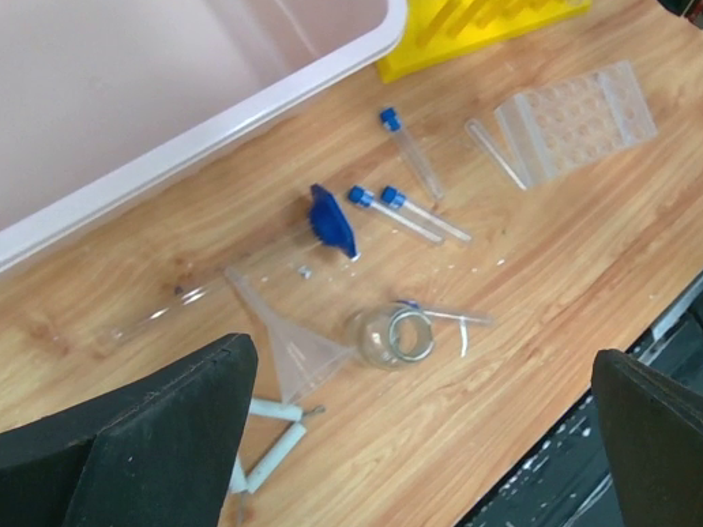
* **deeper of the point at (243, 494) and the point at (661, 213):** point at (661, 213)
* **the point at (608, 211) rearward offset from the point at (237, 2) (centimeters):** 7.7
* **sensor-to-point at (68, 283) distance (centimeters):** 39.7
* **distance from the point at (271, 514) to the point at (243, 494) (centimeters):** 2.4
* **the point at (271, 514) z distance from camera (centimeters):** 40.9
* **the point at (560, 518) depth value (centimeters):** 46.5
